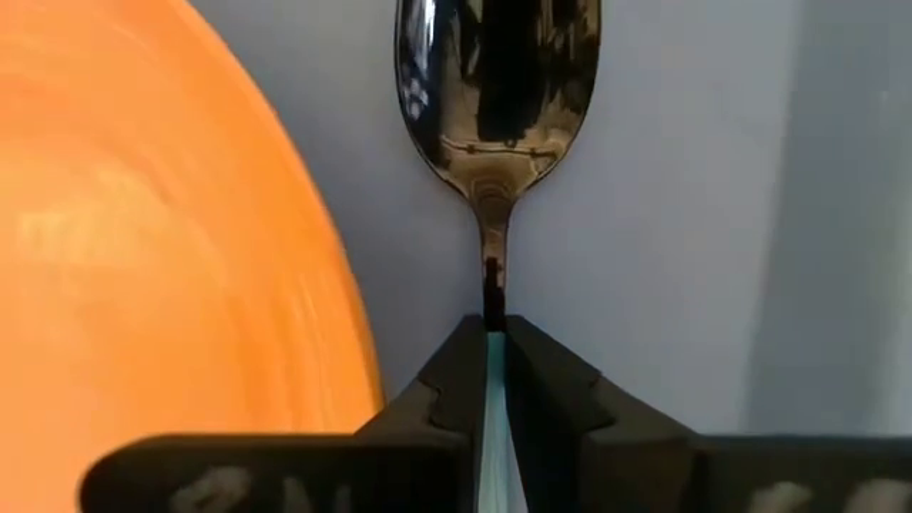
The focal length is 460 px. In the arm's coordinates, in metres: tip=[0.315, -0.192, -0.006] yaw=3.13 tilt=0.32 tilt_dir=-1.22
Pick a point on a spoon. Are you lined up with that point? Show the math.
Spoon: at (495, 56)
Spot straight below the gripper: (500, 329)
Gap right in the image ≈ -0.002 m
Gap up in the image ≈ 0.062 m
Image right, in the arm's axes = (cos(yaw), sin(yaw)) = (cos(3.13), sin(3.13)) = (-1.000, 0.012)
Image up, in the arm's axes = (-sin(yaw), cos(yaw)) = (-0.012, -1.000)
Move = gap right × image right + gap up × image up = -0.002 × (-1.000, 0.012) + 0.062 × (-0.012, -1.000) = (0.001, -0.062) m
Target = tip + move = (0.315, -0.192) + (0.001, -0.062) = (0.316, -0.254) m
Length of the move = √(0.001² + (-0.062)²) = 0.062 m
Lined up (within 0.02 m)? 0.062 ≥ 0.02, so no
